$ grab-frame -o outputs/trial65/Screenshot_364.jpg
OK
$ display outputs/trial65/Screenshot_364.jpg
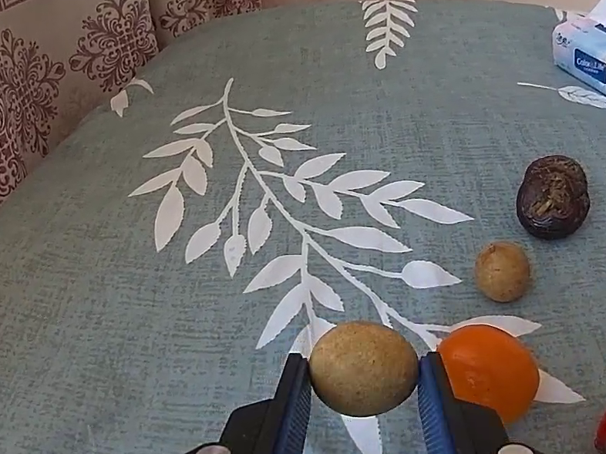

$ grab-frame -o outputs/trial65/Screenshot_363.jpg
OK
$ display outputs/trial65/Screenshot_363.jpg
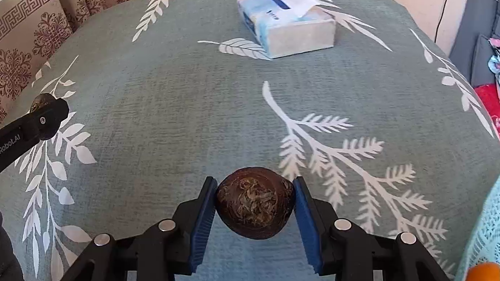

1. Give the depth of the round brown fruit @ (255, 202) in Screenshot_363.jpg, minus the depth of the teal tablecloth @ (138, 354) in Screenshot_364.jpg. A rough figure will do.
-10 cm.
